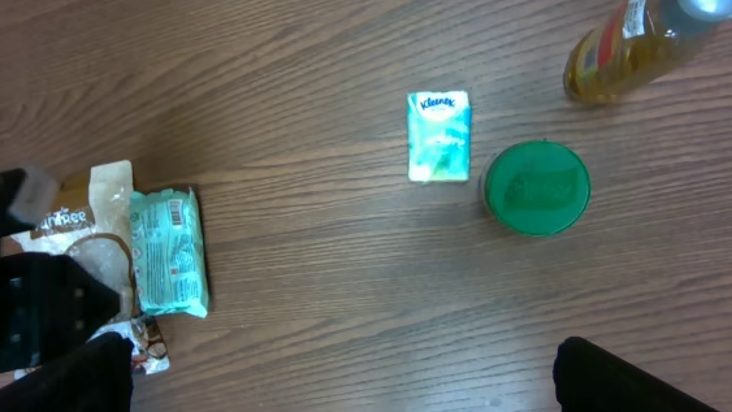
What's the z-distance of pixel (728,38) from the camera? Use meters. Just the number. -> 0.331
What distance is there between pixel (81,180) and pixel (672,209)? Use meters. Just the number. -> 0.557
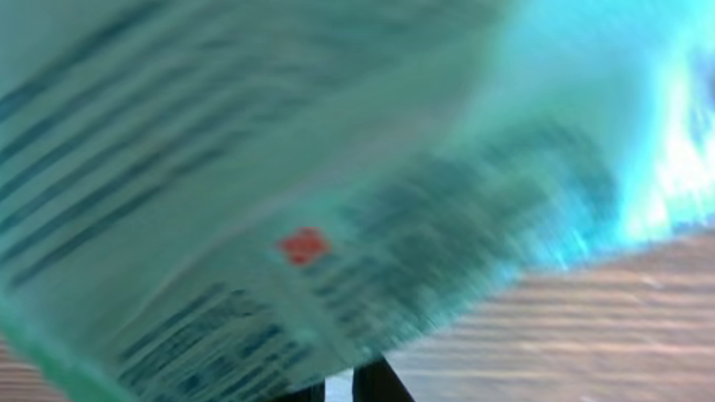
What's the z-distance of pixel (537,359) from the camera? Use meters. Just the number. -> 0.104
What distance is there between pixel (583,95) and pixel (622,246)? Use meters. Just the number. -> 0.035
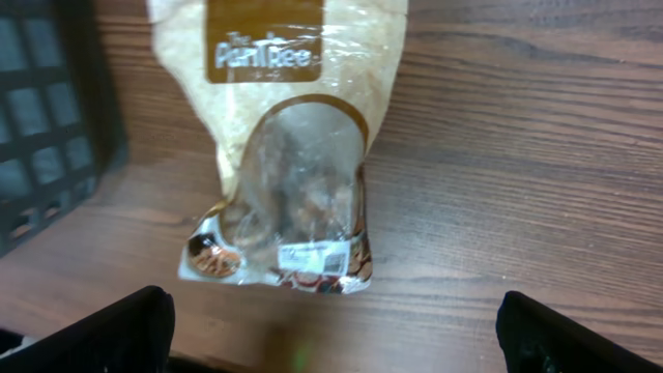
What's the z-distance of pixel (250,239) from the camera? Use meters. Just the number. -> 0.232
What distance is there between pixel (250,239) and pixel (460,185)? Use meters. Just the number. -> 0.146
